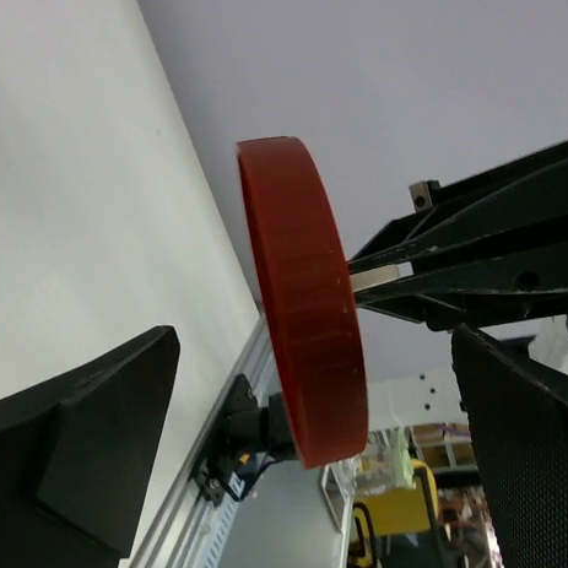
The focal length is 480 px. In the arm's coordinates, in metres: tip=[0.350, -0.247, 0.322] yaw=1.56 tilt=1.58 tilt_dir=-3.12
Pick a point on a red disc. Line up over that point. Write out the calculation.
Red disc: at (296, 245)
Where the gripper would land: left of the picture
Gap right in the picture: about -0.037 m, after correcting for the viewing angle (in raw pixels, the point is right of the landing spot)
Gap up in the picture: about 0.002 m
Picture right, in the arm's axes = (cos(yaw), sin(yaw)) = (cos(1.56), sin(1.56)) = (0.011, 1.000)
Picture up, in the arm's axes = (-sin(yaw), cos(yaw)) = (-1.000, 0.011)
Move = gap right * picture right + gap up * picture up = -0.037 * (0.011, 1.000) + 0.002 * (-1.000, 0.011) = (-0.002, -0.037) m
Target = tip + move = (0.350, -0.247) + (-0.002, -0.037) = (0.348, -0.284) m
Distance to move = sqrt((-0.002)^2 + (-0.037)^2) = 0.037 m
Lined up to begin with (within 0.02 m)? 0.037 >= 0.02, so no
